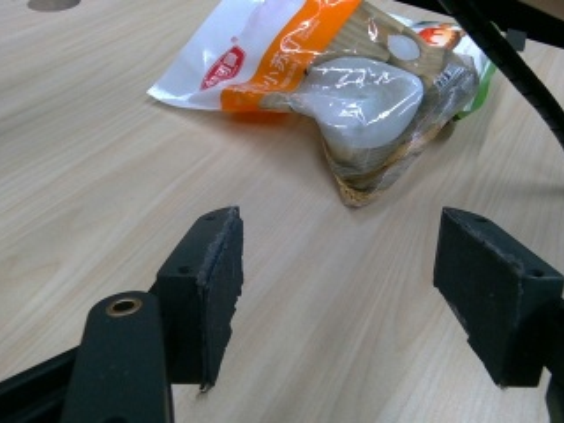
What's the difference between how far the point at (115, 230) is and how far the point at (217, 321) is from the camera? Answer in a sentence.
Depth-wise, the point at (115, 230) exceeds the point at (217, 321) by 14.2 cm.
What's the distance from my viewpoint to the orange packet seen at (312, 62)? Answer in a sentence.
Relative to the camera, the orange packet seen at (312, 62) sits at a depth of 27.5 cm.
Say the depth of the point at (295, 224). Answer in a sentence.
The camera sees the point at (295, 224) at a depth of 22.5 cm.
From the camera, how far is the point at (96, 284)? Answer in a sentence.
The camera's distance to the point at (96, 284) comes out to 19.8 cm.
